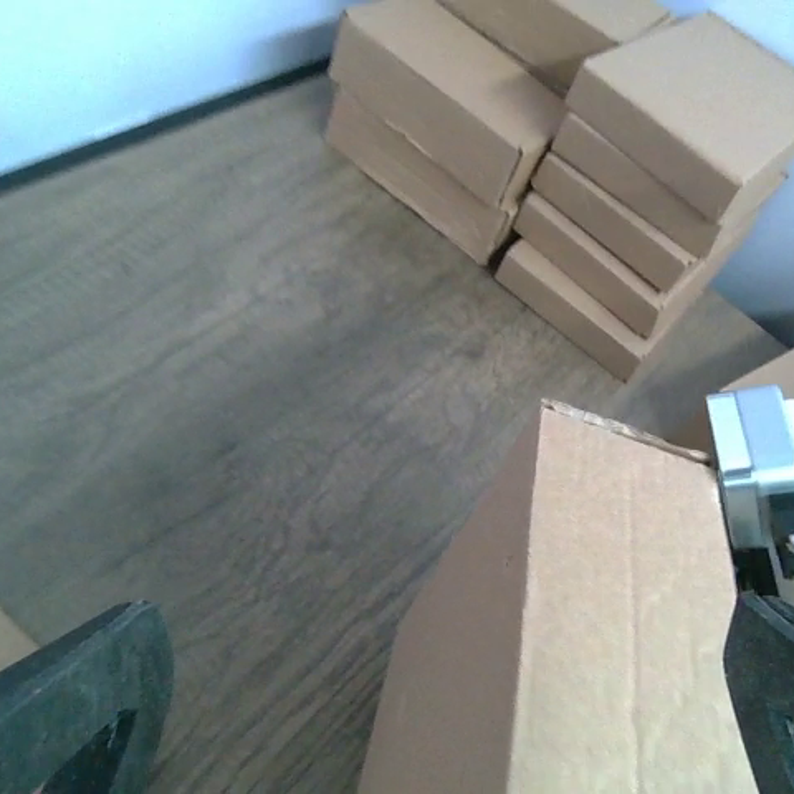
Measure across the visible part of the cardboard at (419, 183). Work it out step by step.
Physical size ≈ 18.4 cm
Edge pixels: (330, 117), (502, 244)
Size in the image = √((502 − 330)² + (244 − 117)²) = 214 px
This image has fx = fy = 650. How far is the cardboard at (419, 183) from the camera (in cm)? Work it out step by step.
Depth = focal length × physical size ÷ size in the image = 650 × 18.4 ÷ 214 = 55.9 cm
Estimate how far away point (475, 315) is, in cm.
50.1
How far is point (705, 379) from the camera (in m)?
0.537
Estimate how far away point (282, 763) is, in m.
0.307
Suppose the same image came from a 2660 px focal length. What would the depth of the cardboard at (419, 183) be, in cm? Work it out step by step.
Depth = focal length × physical size ÷ size in the image = 2660 × 18.4 ÷ 214 = 228.7 cm
